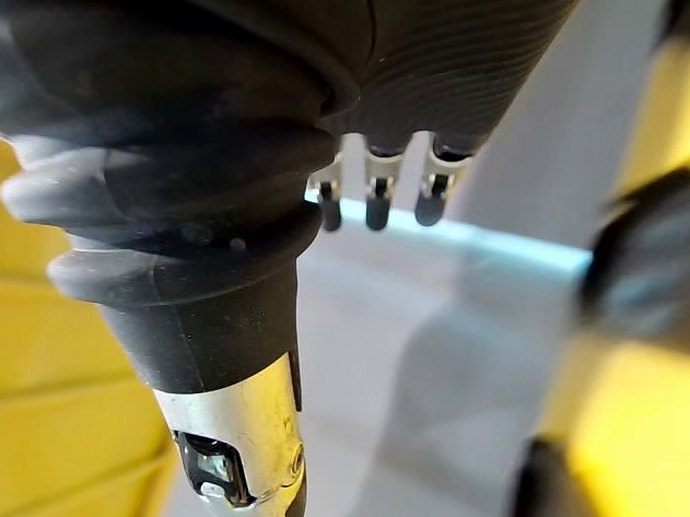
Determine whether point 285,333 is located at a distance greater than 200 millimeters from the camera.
no

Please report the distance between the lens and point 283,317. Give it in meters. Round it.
Point 283,317 sits about 0.08 meters away.

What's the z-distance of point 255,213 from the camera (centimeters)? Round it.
Roughly 6 centimeters.

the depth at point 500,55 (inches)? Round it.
The depth is 3 inches.

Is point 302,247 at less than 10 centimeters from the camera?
yes

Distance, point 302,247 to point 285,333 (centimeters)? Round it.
~2 centimeters

